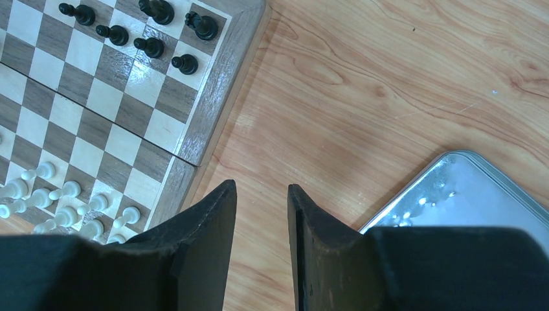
gripper tip distance to the metal tray located at (x=460, y=194)	0.18 metres
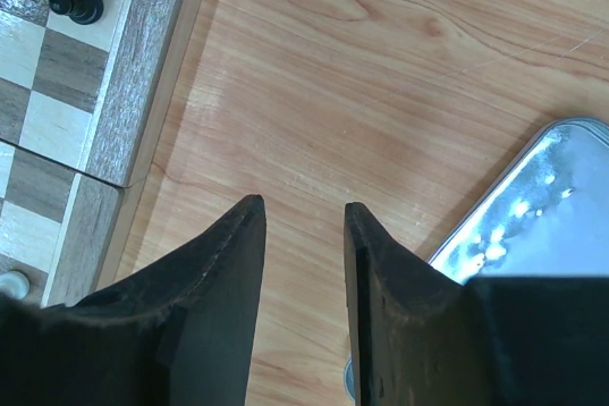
gripper tip distance to the metal tray located at (x=589, y=213)	0.16 metres
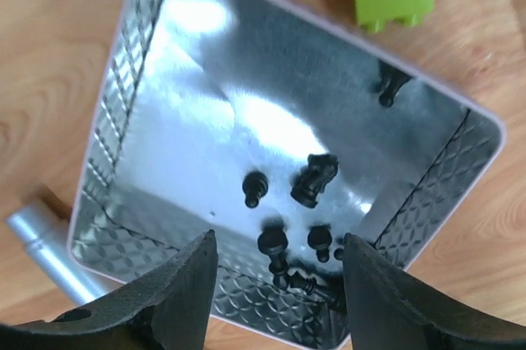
gripper tip distance to the metal tray located at (x=236, y=96)	0.10 metres
